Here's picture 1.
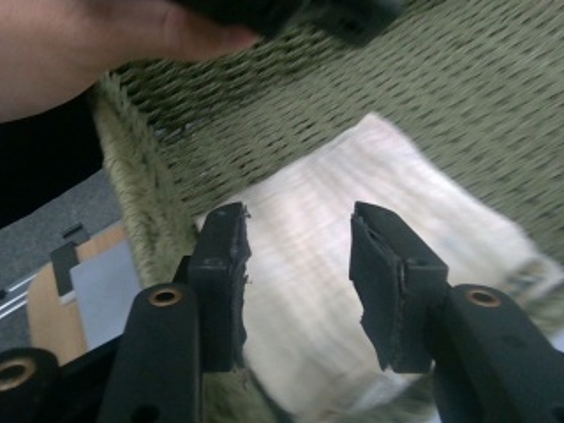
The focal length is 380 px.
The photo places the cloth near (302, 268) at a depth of 21.2 centimetres.
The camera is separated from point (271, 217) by 23.3 centimetres.
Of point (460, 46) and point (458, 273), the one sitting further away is point (460, 46).
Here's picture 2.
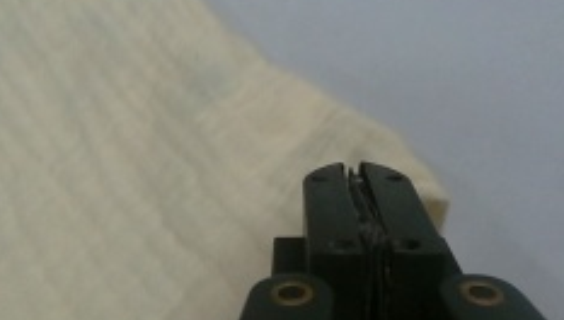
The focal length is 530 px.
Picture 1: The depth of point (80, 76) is 13.5 centimetres.
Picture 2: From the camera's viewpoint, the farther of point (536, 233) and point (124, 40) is point (124, 40).
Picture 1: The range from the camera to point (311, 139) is 28.7 centimetres.
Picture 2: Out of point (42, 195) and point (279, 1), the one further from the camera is point (279, 1).
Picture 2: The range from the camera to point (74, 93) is 18.8 centimetres.
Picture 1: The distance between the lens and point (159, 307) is 6.5 centimetres.
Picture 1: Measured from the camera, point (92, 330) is 24.8 centimetres away.
